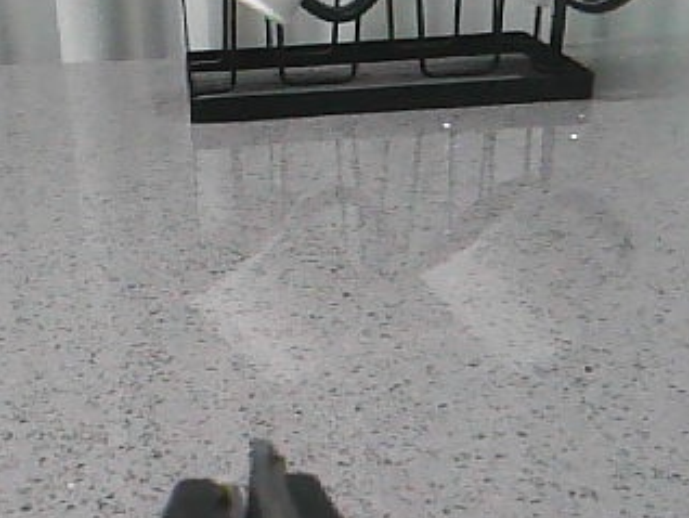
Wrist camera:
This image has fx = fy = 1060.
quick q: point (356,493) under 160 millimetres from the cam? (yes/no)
no
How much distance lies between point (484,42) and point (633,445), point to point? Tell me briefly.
roughly 470 millimetres
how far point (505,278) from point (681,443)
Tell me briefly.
Somewhere around 112 millimetres.
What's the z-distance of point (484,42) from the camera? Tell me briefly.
Depth: 714 millimetres.
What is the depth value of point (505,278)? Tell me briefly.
Maybe 385 millimetres.
